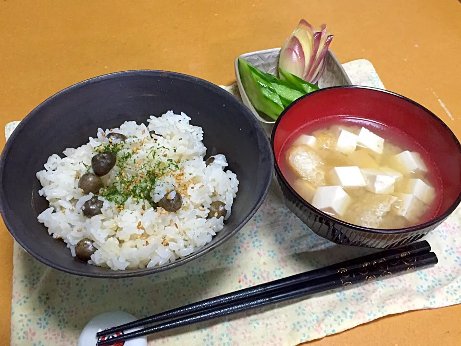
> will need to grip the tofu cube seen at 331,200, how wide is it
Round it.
2 cm.
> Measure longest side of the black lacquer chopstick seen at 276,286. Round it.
21 cm.
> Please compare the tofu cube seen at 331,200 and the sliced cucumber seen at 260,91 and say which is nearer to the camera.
The tofu cube.
